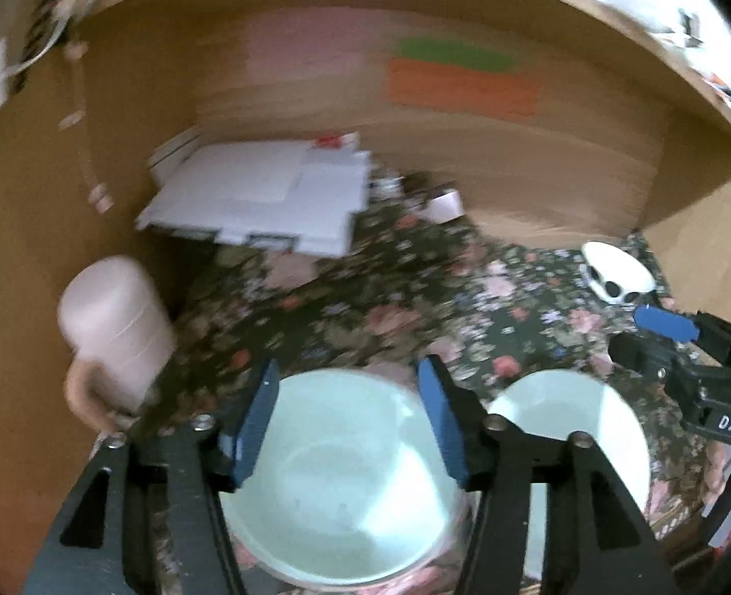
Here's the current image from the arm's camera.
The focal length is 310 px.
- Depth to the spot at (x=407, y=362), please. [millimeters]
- About 300 millimeters.
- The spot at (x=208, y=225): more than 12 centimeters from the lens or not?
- Yes.
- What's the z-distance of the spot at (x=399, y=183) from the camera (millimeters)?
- About 400 millimeters.
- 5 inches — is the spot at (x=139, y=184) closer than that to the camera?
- No.
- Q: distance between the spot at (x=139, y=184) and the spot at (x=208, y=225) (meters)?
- About 0.111 meters.
